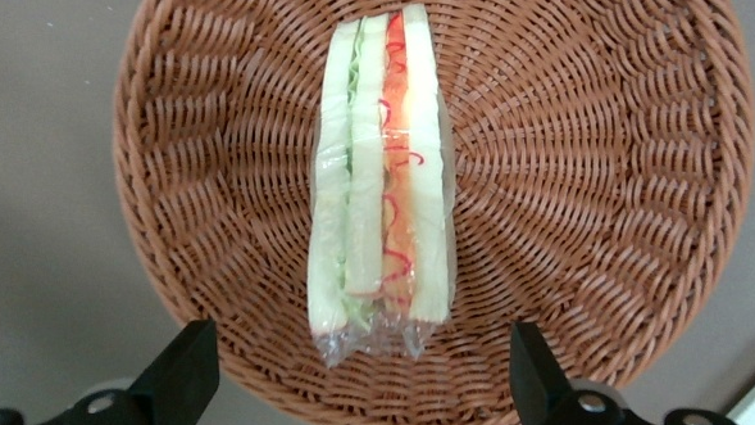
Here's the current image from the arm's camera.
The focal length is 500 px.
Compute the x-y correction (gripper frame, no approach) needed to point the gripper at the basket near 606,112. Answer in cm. 11.9cm right, 6.5cm up.
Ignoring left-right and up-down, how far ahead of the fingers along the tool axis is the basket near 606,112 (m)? 0.108m.
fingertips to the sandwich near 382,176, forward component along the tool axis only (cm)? 2.2cm.
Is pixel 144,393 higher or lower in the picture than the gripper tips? Lower.
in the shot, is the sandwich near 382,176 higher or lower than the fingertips Higher.
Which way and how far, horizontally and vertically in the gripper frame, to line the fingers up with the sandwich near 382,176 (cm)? 0.4cm right, 4.7cm up.
